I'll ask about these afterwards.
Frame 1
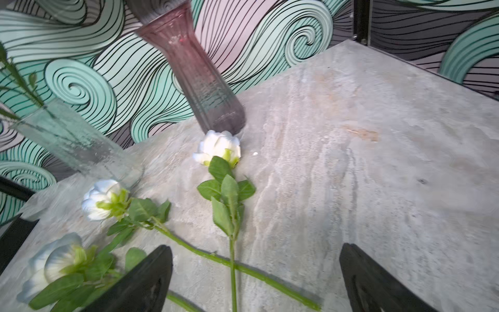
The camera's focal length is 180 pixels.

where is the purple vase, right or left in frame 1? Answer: left
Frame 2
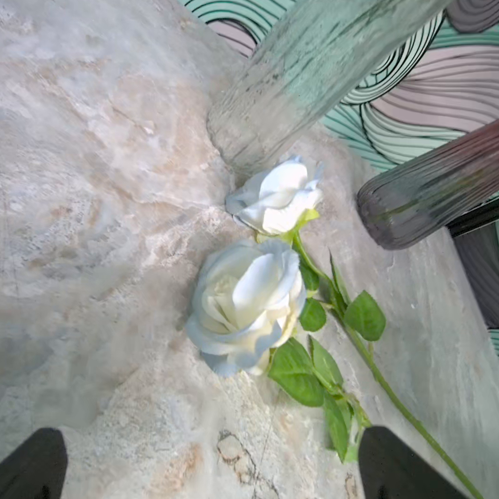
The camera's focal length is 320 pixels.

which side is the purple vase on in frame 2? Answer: right
